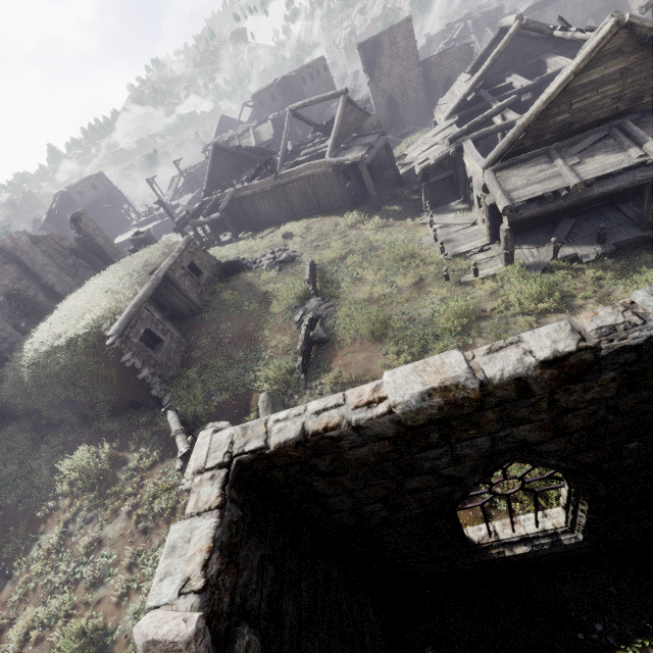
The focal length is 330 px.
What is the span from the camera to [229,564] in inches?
106

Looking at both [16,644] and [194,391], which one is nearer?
[16,644]

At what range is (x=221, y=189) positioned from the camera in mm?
27516

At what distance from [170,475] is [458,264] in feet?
44.8

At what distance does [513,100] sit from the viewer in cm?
1723

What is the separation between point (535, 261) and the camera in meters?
12.9

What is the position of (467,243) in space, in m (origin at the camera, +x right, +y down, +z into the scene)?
(6.73, -3.96, 15.55)

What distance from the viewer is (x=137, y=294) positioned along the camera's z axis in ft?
42.9

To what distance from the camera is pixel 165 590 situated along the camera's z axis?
2.46m

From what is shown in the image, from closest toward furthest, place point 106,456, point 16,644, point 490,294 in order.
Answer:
1. point 16,644
2. point 106,456
3. point 490,294

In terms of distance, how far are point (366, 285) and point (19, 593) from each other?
14.6 m

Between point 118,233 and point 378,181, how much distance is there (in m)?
48.9

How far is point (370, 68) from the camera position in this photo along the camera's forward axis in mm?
41656

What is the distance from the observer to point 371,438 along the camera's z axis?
3098 mm

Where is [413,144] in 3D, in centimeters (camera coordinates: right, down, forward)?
(546, -1140, 2044)

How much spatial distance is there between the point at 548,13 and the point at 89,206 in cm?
6882

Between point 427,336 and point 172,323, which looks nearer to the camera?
point 427,336

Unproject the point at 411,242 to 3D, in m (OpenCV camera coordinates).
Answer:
(4.44, -4.38, 17.00)

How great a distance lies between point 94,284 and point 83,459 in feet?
25.8

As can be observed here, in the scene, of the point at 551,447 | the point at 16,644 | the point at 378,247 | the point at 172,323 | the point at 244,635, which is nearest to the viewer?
the point at 244,635

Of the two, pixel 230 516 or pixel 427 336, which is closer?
pixel 230 516

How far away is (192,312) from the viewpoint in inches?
627

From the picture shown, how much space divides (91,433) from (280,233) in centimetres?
1674
